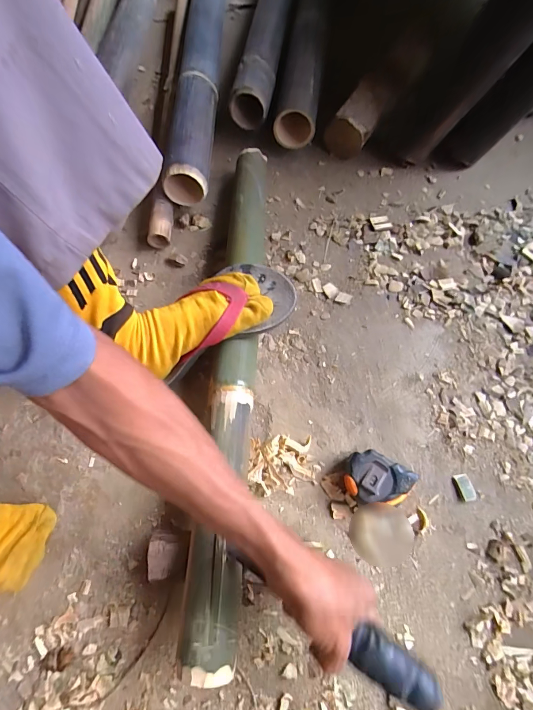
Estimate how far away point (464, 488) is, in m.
0.411
